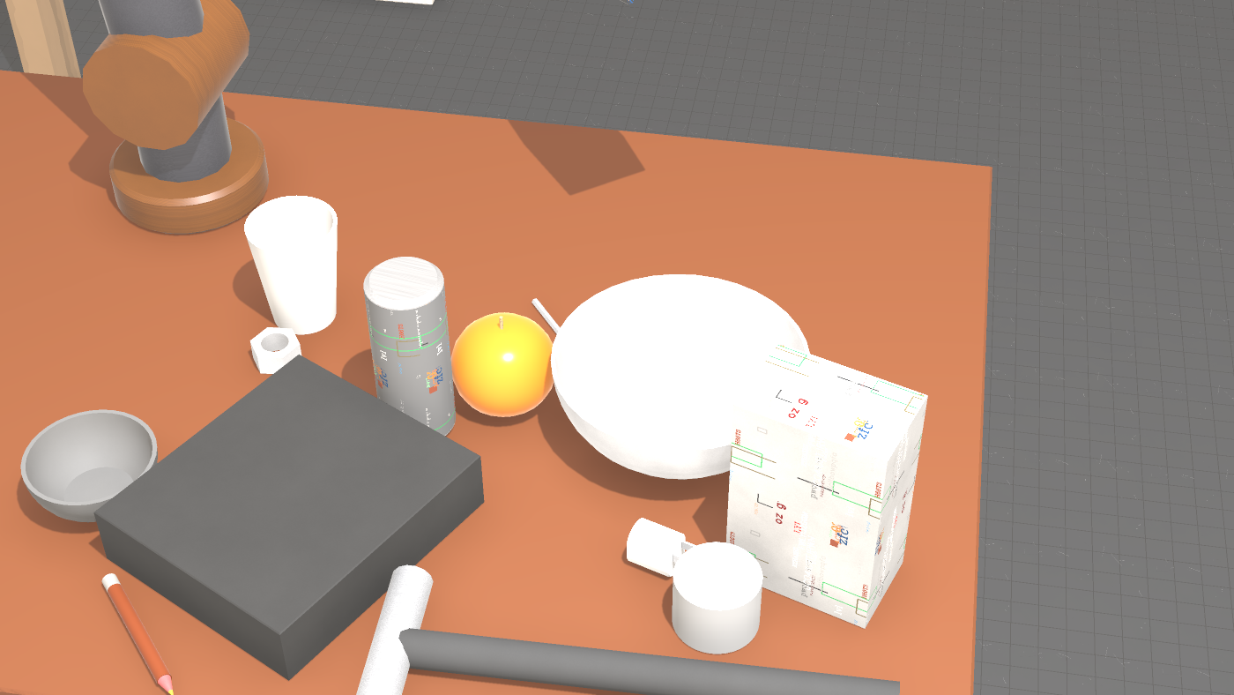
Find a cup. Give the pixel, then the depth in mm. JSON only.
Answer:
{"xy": [300, 272], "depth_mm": 1329}

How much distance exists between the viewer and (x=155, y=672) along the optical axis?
113.6cm

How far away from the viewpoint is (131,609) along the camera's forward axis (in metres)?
1.17

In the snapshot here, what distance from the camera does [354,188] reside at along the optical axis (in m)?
1.51

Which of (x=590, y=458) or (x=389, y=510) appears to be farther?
(x=590, y=458)

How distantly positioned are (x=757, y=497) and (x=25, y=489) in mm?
506

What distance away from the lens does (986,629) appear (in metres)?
2.08

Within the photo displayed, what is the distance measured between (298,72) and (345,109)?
4.464 ft

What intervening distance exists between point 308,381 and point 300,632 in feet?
0.69

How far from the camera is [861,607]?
45.56 inches

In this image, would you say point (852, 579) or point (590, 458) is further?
point (590, 458)

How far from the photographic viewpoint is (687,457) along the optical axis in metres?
1.20

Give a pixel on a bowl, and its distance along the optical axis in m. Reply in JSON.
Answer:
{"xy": [86, 461], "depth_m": 1.270}

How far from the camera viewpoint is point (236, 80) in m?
2.89

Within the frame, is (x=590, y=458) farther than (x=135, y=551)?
Yes

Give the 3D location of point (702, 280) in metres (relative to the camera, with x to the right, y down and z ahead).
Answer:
(0.061, -0.048, 1.318)

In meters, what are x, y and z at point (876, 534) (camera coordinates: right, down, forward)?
(0.156, 0.113, 1.109)

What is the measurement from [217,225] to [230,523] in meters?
0.36

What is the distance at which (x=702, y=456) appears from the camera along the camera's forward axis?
1.20 metres
